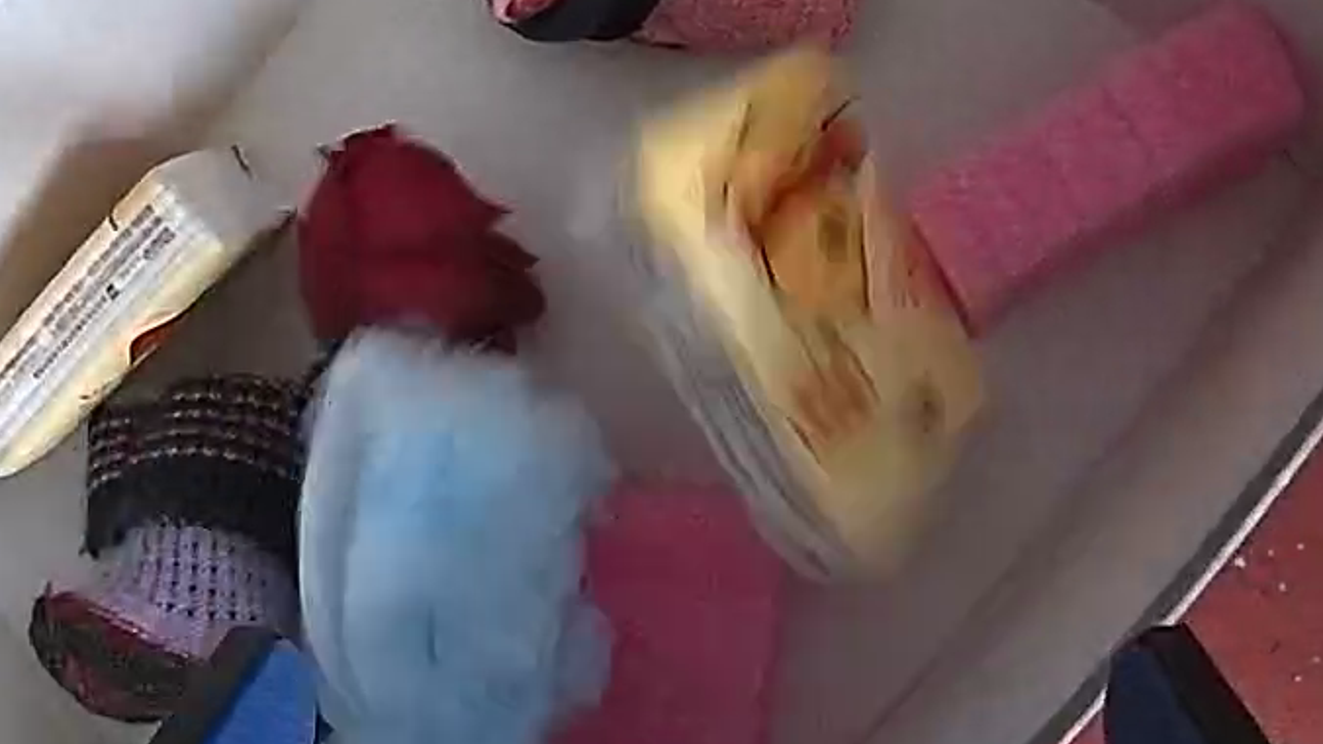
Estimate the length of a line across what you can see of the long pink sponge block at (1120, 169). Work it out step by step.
Real size ≈ 2.6 cm
Endpoints: (1074, 86), (1149, 221)
Size in the image = √((1149 - 1074)² + (221 - 86)²) = 154 px
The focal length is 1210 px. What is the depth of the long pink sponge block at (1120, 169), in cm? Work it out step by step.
Distance = focal length · real size / size in the image = 1210 · 2.6 / 154 = 20.4 cm
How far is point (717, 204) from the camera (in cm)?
17.9
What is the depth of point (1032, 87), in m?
0.233
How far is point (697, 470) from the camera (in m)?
0.241
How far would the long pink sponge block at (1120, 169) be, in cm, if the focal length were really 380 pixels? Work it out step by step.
Distance = focal length · real size / size in the image = 380 · 2.6 / 154 = 6.4 cm
